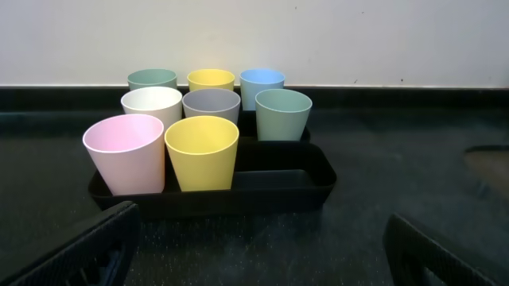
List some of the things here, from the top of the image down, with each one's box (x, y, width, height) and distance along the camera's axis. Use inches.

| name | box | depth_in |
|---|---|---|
| yellow cup | [188, 69, 47, 22] | 16.8 |
| blue cup | [240, 69, 45, 41] | 15.5 |
| green cup | [127, 69, 50, 22] | 16.8 |
| white cup | [121, 87, 61, 43] | 13.8 |
| gray cup | [182, 89, 59, 35] | 14.3 |
| green cup | [255, 89, 58, 52] | 12.5 |
| black plastic tray | [237, 110, 73, 32] | 15.8 |
| pink cup | [83, 114, 82, 81] | 8.9 |
| yellow cup | [165, 116, 74, 75] | 12.0 |
| black plastic tray | [89, 142, 247, 76] | 13.2 |

